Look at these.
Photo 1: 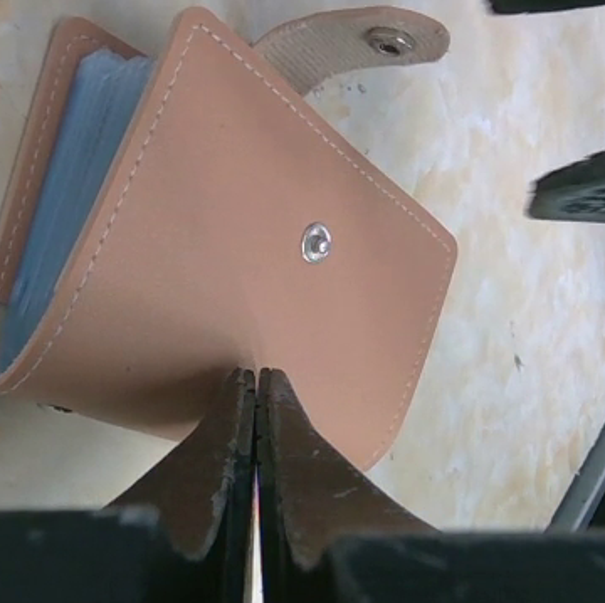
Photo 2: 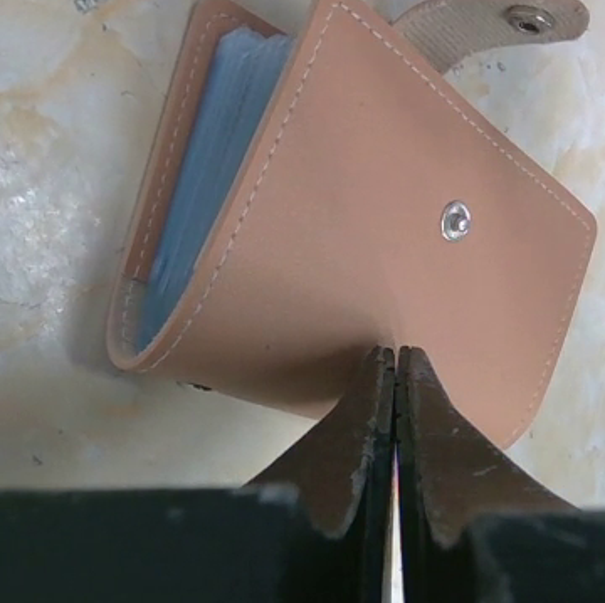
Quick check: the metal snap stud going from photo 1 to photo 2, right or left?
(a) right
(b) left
a

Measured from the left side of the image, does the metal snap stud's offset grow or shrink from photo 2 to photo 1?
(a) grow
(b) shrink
b

